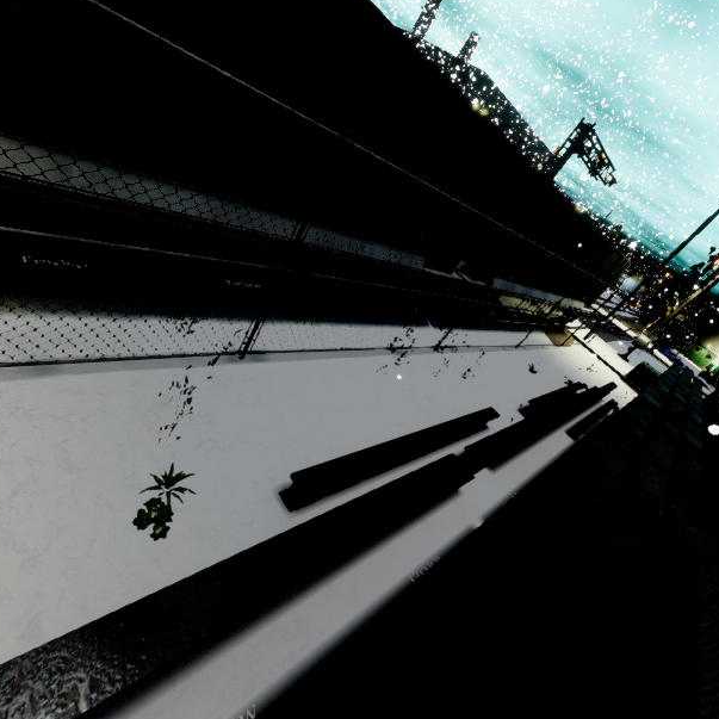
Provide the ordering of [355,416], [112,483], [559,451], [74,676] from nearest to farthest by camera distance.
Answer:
[74,676]
[112,483]
[355,416]
[559,451]

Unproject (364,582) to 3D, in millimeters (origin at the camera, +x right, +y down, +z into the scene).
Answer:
(51, 2263, 3833)

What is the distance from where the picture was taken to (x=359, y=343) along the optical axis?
7.36m

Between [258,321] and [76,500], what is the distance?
2.73 m

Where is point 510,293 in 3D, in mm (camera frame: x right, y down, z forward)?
(4482, -1928, 11252)

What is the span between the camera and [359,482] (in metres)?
4.79

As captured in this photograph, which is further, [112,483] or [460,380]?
[460,380]

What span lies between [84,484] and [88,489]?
0.20 ft

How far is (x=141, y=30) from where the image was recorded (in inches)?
98.1

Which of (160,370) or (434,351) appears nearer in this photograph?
(160,370)

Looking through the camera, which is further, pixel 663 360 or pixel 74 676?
pixel 663 360

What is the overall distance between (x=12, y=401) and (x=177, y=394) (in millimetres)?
1394

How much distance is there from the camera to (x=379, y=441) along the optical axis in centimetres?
562

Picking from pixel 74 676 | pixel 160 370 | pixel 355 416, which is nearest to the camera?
pixel 74 676

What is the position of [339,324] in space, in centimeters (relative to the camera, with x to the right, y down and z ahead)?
(-38, -66, 735)

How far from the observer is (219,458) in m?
4.05

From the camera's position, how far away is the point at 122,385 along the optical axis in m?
4.12

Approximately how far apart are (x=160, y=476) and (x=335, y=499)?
1.87 meters

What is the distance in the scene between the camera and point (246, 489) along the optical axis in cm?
395

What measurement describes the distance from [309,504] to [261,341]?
262cm

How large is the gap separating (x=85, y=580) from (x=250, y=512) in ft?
4.50

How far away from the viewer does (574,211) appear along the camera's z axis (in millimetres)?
10275

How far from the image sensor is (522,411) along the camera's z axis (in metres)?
9.05
